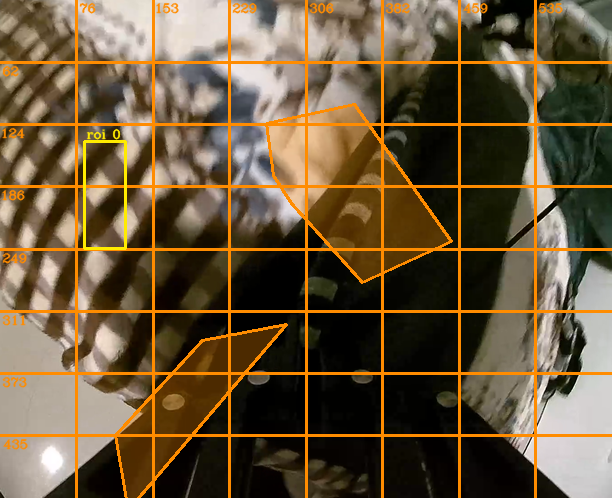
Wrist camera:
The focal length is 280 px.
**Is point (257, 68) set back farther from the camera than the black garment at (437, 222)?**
No

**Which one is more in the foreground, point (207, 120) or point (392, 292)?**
Point (207, 120)

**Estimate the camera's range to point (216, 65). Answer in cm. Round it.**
Approximately 17 centimetres

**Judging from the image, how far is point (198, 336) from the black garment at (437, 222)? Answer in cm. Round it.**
Approximately 23 centimetres

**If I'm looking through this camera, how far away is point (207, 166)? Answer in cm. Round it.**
Approximately 17 centimetres

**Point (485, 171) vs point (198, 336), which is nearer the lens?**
Point (198, 336)

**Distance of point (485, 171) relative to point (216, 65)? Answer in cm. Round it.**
Approximately 34 centimetres

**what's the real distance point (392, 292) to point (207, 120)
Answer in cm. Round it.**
Approximately 19 centimetres

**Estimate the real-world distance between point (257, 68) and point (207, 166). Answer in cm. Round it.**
Approximately 10 centimetres

